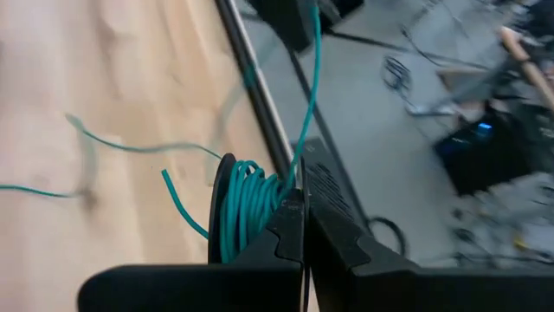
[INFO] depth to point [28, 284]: 228 mm
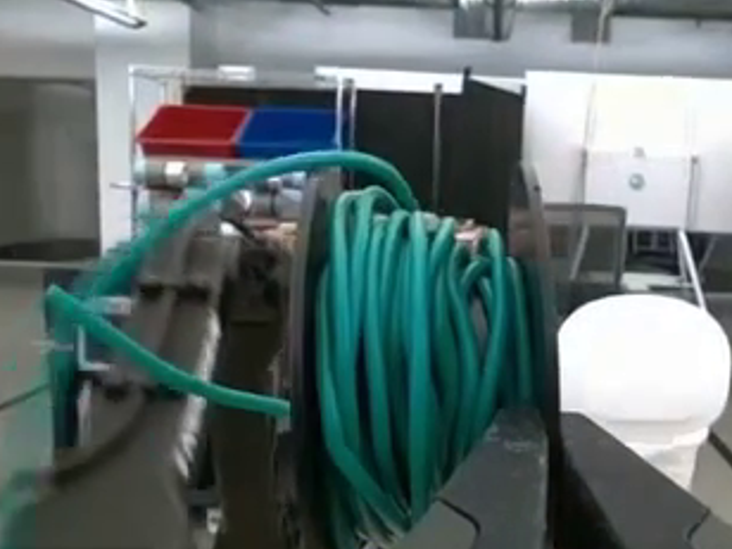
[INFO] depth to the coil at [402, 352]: 115 mm
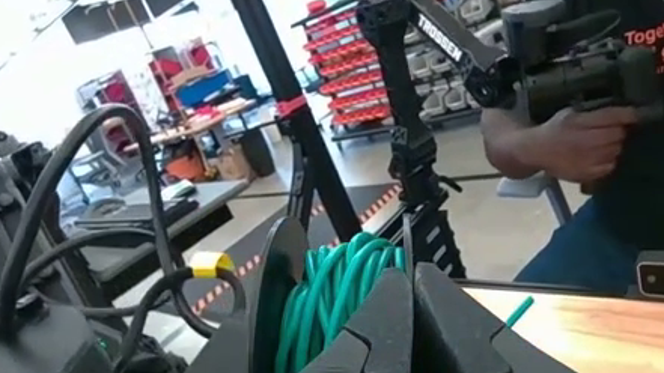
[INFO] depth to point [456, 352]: 65 mm
